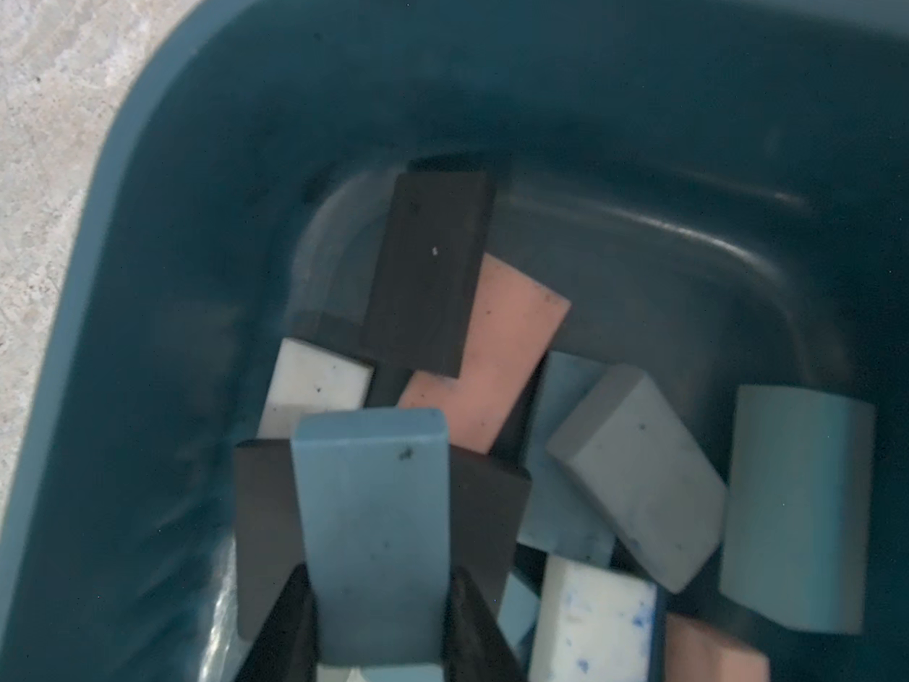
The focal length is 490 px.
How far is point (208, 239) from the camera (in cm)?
10.0
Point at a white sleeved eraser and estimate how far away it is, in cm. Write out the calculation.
Position in the image: (592, 649)
Opposite edges: (533, 648), (649, 663)
Apparent size = √((649 - 533)² + (663 - 648)²) = 117 px
Physical size ≈ 2.7 cm
Depth = focal length · physical size / apparent size = 490 · 2.7 / 117 = 11.3 cm
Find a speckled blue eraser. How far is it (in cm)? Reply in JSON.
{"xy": [370, 458], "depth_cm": 7.5}
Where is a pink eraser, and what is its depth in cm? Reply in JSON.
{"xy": [717, 670], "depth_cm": 10.0}
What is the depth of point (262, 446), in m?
0.119
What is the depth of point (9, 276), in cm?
15.6
